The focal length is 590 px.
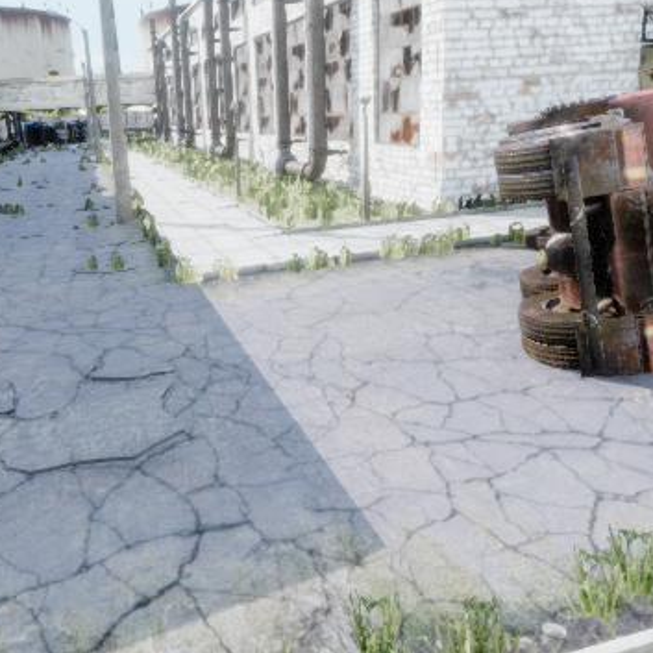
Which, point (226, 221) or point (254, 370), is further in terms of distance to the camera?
point (226, 221)

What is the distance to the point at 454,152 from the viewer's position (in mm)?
16861

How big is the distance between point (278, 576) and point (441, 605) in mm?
1091

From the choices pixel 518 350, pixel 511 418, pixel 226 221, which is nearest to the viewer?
pixel 511 418

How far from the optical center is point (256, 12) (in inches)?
1135

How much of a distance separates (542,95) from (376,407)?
554 inches

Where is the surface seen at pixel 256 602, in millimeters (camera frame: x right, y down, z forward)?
(-519, 1833, 4303)

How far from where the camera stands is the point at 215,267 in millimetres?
11496

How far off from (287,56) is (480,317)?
70.6ft

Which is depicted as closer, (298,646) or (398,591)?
(298,646)

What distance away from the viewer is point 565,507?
5.40 m

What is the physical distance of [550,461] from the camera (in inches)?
236

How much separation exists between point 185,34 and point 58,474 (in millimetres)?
44684

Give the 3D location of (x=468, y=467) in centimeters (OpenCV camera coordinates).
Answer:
(121, 121, 587)

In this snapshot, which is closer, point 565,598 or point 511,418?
point 565,598

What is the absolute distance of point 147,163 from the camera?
36.8m

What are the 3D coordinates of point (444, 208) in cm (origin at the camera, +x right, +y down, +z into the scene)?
(317, -337, 1691)

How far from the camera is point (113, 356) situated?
26.3 ft

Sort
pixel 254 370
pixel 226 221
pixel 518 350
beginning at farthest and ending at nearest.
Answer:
1. pixel 226 221
2. pixel 518 350
3. pixel 254 370

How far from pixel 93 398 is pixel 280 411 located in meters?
2.25

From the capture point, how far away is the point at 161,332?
29.1 feet

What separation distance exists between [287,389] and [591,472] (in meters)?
3.07

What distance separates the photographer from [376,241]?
1428cm
